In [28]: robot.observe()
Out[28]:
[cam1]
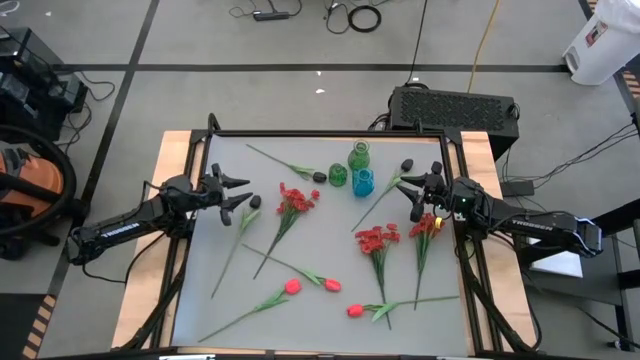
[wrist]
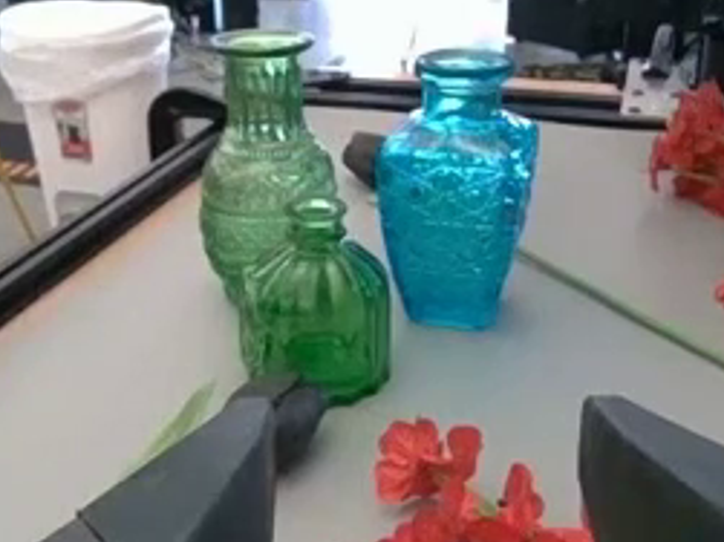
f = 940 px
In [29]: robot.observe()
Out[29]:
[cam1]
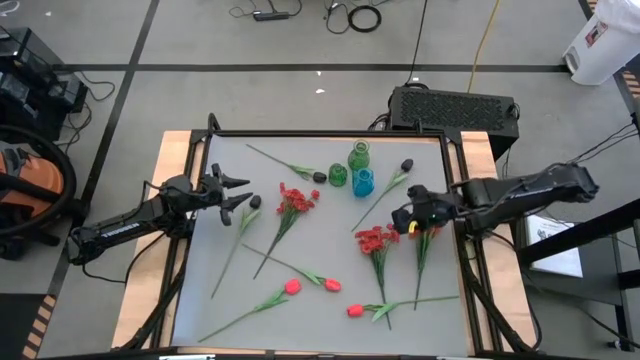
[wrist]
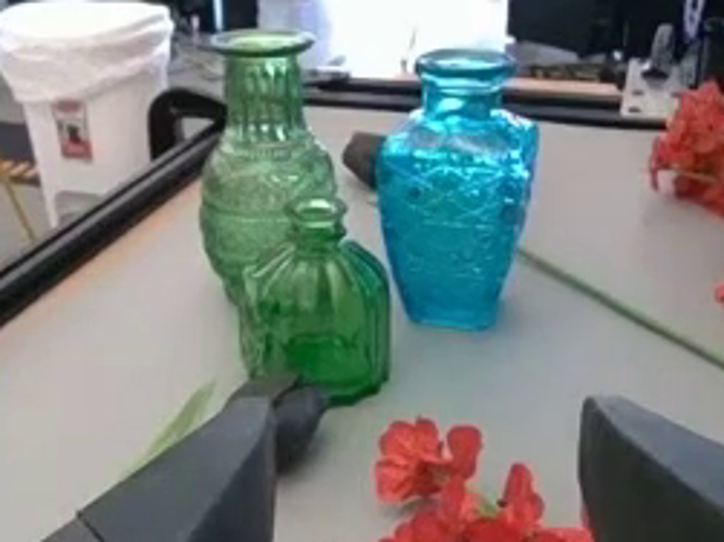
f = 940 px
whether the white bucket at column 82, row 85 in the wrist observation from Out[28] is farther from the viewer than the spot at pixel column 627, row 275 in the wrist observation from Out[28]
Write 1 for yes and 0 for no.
1
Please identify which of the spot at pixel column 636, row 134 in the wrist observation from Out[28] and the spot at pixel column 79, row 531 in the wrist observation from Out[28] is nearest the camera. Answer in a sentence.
The spot at pixel column 79, row 531 in the wrist observation from Out[28] is closer to the camera.
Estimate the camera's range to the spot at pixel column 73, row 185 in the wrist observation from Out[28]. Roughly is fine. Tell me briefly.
Approximately 223 centimeters.
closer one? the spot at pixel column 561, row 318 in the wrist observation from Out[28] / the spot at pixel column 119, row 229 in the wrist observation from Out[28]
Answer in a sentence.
That would be the spot at pixel column 561, row 318 in the wrist observation from Out[28].
